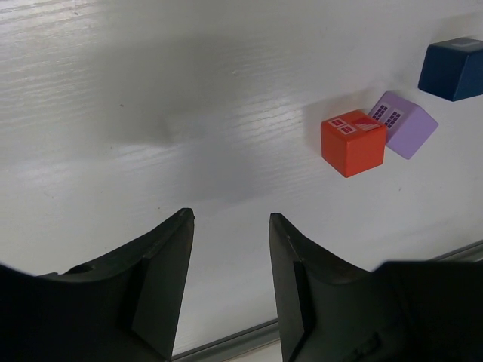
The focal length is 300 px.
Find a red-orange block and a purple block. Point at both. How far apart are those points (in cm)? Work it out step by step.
Red-orange block: at (352, 136), depth ≈ 17.9 cm
Purple block: at (410, 124), depth ≈ 18.7 cm
Gap across the image ≈ 4.0 cm
Depth gap = 18.7 - 17.9 = 0.8 cm
Straight-line distance = √(gap across the image² + depth gap²) = √(4.0² + 0.8²) = 4.1 cm
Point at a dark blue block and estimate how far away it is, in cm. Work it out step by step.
Position in the image: (451, 75)
Edge pixels: (450, 40), (450, 100)
Size in the image = 100 - 40 = 60 px
Real size ≈ 3.9 cm
Depth = focal length × real size / size in the image = 300 × 3.9 / 60 = 19.5 cm
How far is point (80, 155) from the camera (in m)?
0.159
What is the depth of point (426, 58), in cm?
19.5
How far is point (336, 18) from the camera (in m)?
0.164
